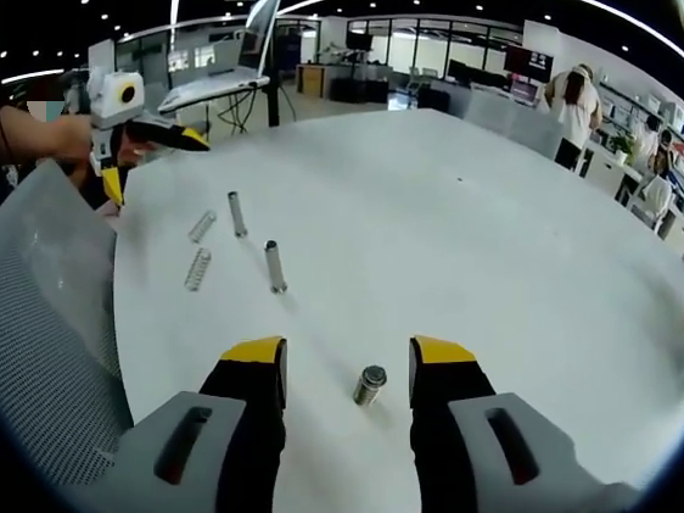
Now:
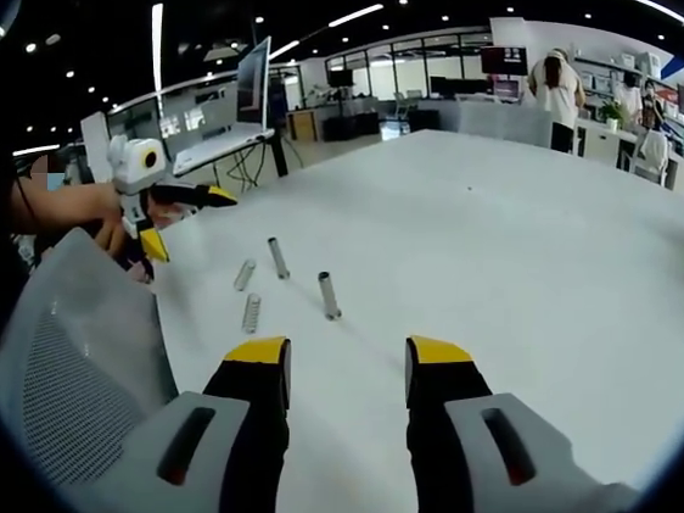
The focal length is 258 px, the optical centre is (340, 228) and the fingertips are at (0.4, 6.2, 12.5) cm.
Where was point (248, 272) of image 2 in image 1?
[207, 224]
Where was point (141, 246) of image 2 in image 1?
[103, 185]
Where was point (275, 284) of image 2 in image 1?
[230, 242]
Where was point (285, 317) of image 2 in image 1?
[232, 280]
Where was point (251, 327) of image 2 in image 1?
[194, 285]
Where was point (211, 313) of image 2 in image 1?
[161, 262]
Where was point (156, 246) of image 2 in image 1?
[114, 187]
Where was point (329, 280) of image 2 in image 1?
[276, 251]
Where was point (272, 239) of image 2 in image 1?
[232, 193]
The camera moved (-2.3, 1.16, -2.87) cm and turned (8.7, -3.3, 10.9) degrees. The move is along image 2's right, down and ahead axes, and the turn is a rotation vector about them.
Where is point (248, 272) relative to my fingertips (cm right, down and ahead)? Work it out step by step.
Match in image 1: (207, 224)
Lens distortion: too large to triangulate
Depth by eye: about 34.8 cm
Right of the camera: about -13.0 cm
Down from the camera: about 6.3 cm
From the fingertips = (right, down, depth) - fingertips = (-13.0, 6.3, 34.8) - (0.4, 6.2, 12.5) = (-13.4, 0.1, 22.3) cm
Would closing now pinch that exact spot? no
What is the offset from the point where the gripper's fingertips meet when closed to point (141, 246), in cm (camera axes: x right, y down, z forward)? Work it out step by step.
Match in image 1: (103, 185)
Lens distortion: too large to triangulate
Depth by eye: about 23.9 cm
Right of the camera: about -23.5 cm
Down from the camera: about 2.2 cm
From the fingertips = (right, down, depth) - fingertips = (-23.5, 2.2, 23.9) - (0.4, 6.2, 12.5) = (-23.9, -4.0, 11.4) cm
Would closing now pinch that exact spot? no
